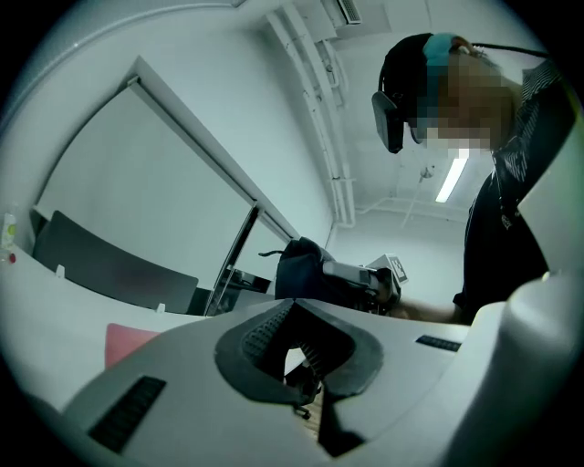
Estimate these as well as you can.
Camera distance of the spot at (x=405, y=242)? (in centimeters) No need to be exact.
225
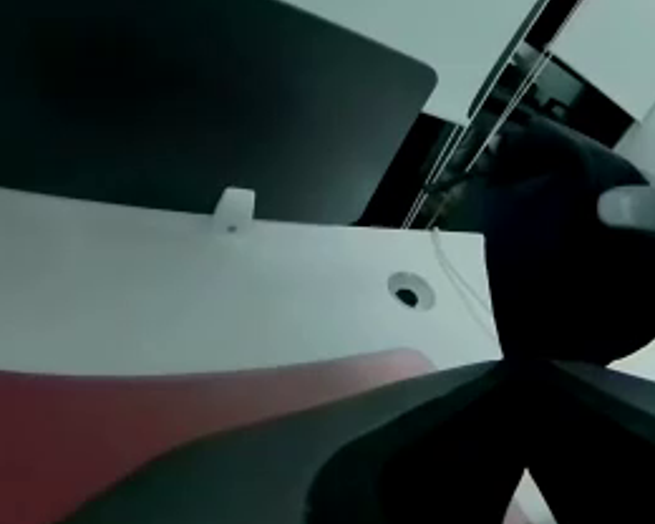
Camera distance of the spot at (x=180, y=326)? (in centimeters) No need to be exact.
35
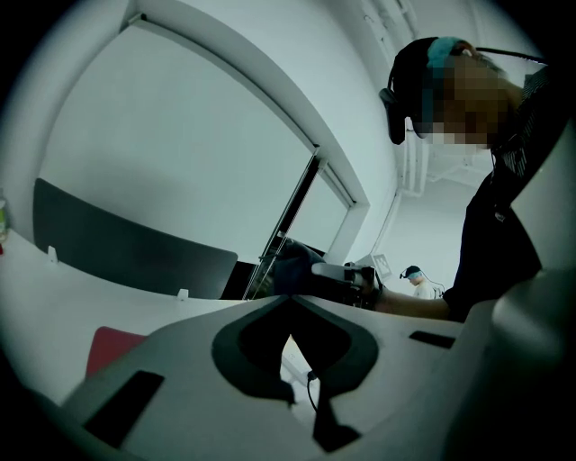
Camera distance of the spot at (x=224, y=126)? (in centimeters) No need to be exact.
43
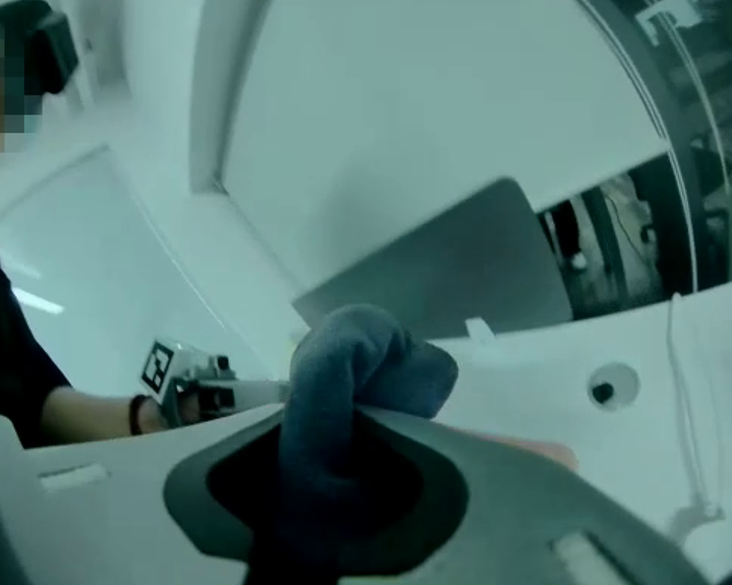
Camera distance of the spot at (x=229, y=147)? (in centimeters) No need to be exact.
68
